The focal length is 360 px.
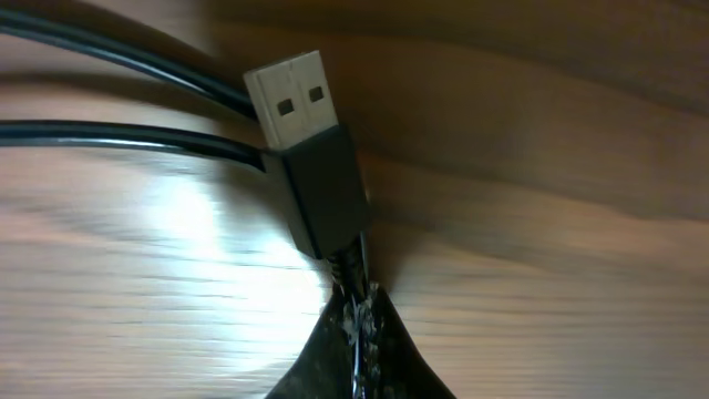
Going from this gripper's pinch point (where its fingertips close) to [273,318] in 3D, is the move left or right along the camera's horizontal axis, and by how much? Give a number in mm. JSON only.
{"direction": "left", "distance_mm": 21}

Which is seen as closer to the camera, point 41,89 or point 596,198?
point 41,89

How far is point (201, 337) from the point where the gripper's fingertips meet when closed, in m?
0.04

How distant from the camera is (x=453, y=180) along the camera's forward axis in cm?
7.9

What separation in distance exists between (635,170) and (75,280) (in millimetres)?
134

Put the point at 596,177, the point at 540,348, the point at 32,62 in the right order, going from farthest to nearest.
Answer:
the point at 540,348, the point at 596,177, the point at 32,62

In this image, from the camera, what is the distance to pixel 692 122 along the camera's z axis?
0.08 m

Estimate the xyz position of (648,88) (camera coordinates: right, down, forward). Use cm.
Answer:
(6.0, -2.2, 7.2)

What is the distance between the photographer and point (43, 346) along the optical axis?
0.313ft

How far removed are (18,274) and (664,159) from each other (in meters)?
0.15

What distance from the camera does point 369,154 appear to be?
74 mm

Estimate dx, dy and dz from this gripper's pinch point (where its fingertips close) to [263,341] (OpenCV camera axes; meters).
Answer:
(-0.025, 0.006, 0.007)

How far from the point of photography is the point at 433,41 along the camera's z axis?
0.06 meters

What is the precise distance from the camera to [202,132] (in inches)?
2.64

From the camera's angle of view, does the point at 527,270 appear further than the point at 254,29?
Yes

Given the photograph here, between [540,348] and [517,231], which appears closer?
[517,231]

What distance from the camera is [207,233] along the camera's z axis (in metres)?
0.08

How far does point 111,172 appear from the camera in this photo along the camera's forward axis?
0.235 ft

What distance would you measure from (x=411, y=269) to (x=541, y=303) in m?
0.04

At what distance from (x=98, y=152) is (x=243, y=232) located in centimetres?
3.2

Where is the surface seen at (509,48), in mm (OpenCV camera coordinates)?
(29, -27, 65)

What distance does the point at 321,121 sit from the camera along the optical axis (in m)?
0.06

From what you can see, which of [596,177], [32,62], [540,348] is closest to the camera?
[32,62]

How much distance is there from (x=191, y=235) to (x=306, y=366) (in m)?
0.04

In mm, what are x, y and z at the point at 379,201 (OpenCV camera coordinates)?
(6, 1, 80)

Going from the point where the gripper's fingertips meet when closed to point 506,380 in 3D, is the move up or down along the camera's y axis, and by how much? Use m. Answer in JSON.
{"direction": "down", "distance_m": 0.028}

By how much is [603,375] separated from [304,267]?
0.380 feet
